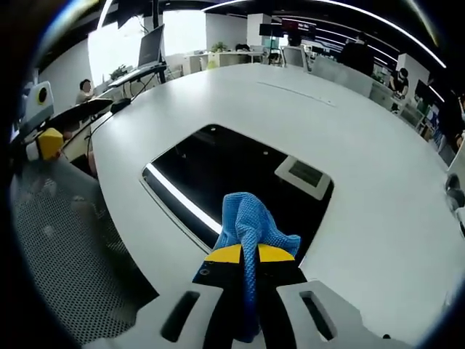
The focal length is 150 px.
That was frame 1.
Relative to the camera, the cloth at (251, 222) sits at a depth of 11.9 cm.
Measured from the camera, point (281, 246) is 11.0 cm away.
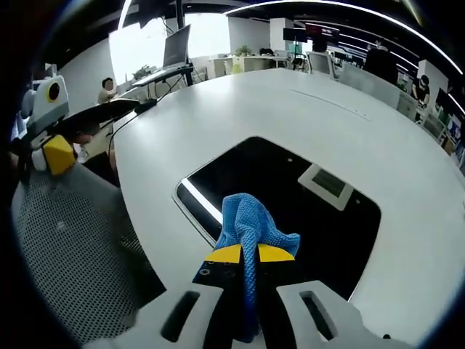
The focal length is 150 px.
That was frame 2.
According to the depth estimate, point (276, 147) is 22.6 cm from the camera.
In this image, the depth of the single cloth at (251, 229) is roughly 11.2 cm.
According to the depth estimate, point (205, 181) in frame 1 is 17.8 cm from the camera.
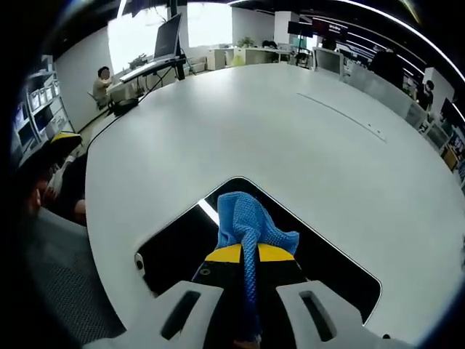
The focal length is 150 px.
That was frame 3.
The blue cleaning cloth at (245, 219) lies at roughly 11.9 cm from the camera.
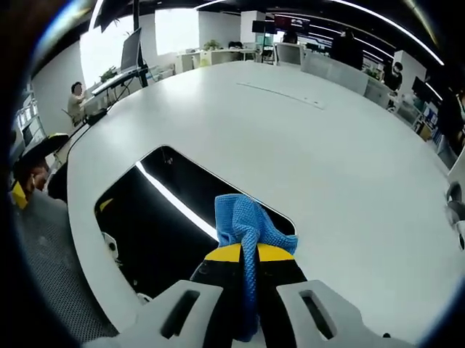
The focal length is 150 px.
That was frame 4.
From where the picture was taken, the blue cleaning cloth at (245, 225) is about 11.1 cm away.
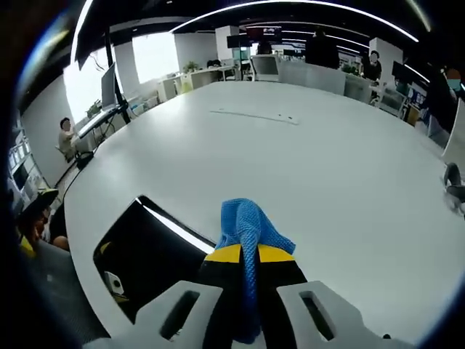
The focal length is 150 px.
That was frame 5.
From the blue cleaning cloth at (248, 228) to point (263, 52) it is 217.8 cm.
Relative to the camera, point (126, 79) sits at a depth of 283.7 cm.
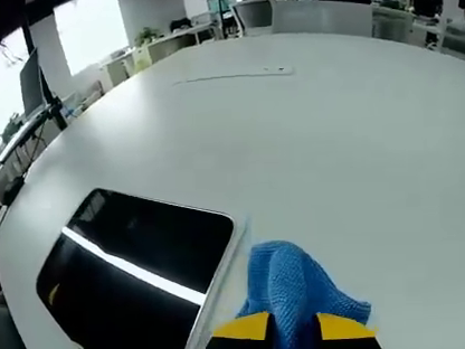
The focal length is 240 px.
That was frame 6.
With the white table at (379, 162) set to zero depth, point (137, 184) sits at 6.7 cm.
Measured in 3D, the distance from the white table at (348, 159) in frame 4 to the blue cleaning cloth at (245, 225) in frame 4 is 21.7 cm.
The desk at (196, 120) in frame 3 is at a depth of 28.1 cm.
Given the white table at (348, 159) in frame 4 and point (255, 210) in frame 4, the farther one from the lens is the white table at (348, 159) in frame 4.
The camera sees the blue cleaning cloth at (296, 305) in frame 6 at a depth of 9.2 cm.
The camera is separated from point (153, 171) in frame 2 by 21.5 cm.
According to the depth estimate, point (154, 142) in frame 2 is 27.7 cm from the camera.
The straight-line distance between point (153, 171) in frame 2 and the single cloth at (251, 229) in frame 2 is 18.7 cm.
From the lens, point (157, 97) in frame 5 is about 388.2 cm away.
